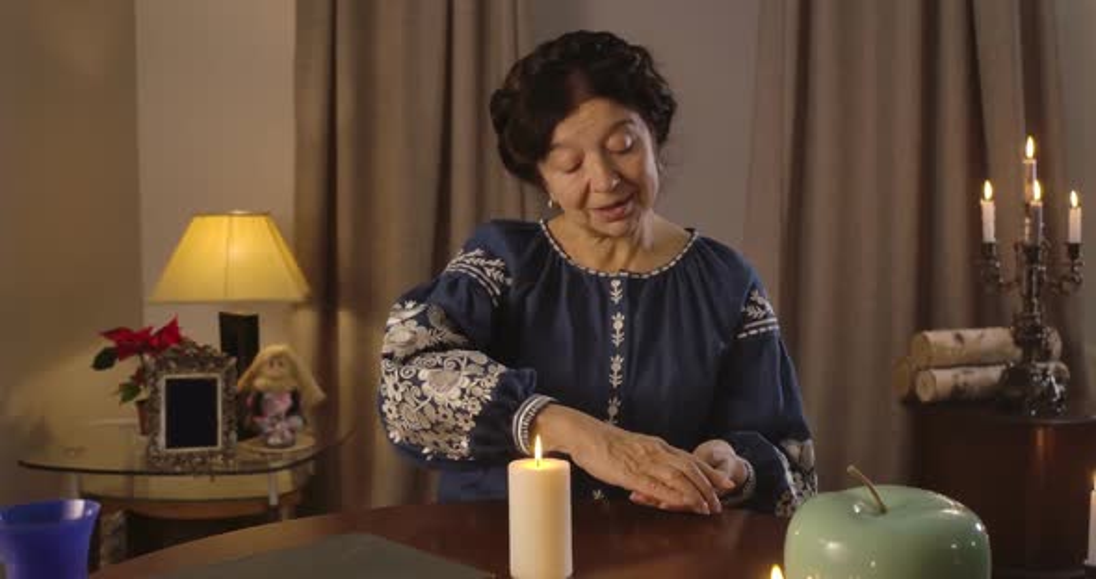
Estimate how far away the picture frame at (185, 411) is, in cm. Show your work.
Edge pixels: (185, 338), (185, 467)
Real span ≈ 26.1 cm
Span in pixels = 467 - 338 = 129 px
Focal length ≈ 1220 px
Distance from the camera = focal length · real span / span in pixels = 1220 · 26.1 / 129 = 246.8 cm
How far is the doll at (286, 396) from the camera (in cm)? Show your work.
Edge pixels: (280, 343), (280, 448)
Real span ≈ 22.6 cm
Span in pixels = 448 - 343 = 105 px
Distance from the camera = focal length · real span / span in pixels = 1220 · 22.6 / 105 = 262.6 cm
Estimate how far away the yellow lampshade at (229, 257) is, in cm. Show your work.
Edge pixels: (152, 290), (309, 290)
Real span ≈ 34.3 cm
Span in pixels = 309 - 152 = 157 px
Distance from the camera = focal length · real span / span in pixels = 1220 · 34.3 / 157 = 266.5 cm
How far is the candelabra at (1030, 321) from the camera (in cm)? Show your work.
Edge pixels: (1030, 238), (1030, 415)
Real span ≈ 37.5 cm
Span in pixels = 415 - 238 = 177 px
Distance from the camera = focal length · real span / span in pixels = 1220 · 37.5 / 177 = 258.5 cm
